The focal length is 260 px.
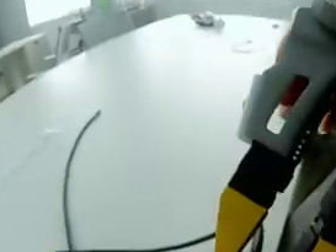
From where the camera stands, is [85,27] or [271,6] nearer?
[85,27]

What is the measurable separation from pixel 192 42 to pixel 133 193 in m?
0.91

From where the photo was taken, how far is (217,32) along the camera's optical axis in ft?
4.28

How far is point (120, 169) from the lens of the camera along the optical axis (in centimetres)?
46.6

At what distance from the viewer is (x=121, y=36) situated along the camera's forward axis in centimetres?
157.7

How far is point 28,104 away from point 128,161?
2.070 feet

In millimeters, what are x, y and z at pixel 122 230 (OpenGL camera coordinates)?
(-70, -144, -349)

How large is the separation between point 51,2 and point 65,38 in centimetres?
182.3

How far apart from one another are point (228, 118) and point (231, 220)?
1.512ft

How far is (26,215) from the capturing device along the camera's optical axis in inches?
16.11

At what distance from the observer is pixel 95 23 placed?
1499 millimetres

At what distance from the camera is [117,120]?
626 millimetres

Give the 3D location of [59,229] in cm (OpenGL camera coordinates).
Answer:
(-18.2, -15.1, -37.1)

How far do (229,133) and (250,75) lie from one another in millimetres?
315

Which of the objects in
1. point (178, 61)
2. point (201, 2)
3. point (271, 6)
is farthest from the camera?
point (201, 2)

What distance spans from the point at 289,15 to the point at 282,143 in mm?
2292

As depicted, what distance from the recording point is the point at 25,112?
32.37 inches

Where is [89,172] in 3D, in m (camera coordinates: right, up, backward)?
(-0.151, -0.081, -0.473)

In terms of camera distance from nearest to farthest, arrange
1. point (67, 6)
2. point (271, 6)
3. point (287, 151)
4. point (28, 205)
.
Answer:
point (287, 151), point (28, 205), point (271, 6), point (67, 6)

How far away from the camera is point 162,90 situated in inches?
28.71

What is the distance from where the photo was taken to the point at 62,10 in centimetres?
313.9

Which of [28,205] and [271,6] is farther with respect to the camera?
[271,6]

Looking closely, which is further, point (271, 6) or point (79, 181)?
point (271, 6)
